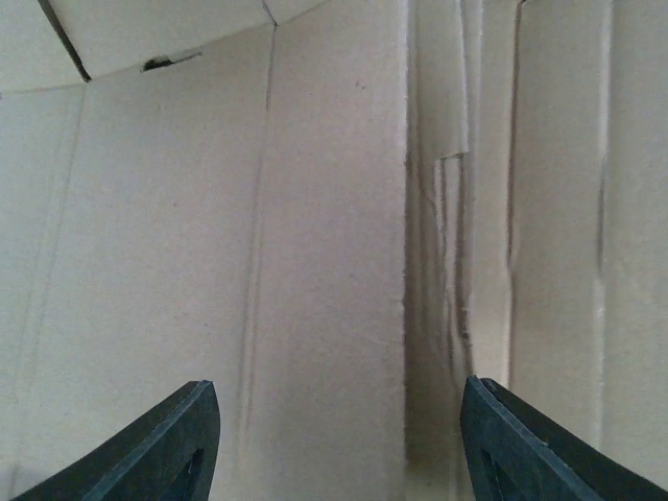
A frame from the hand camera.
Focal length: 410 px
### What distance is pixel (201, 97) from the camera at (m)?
0.150 m

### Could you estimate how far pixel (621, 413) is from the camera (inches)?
4.9 in

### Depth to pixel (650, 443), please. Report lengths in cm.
12.2 cm

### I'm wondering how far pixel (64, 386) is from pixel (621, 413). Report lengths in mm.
183 mm

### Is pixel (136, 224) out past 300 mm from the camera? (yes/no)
no

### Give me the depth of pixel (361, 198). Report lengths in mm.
116 mm

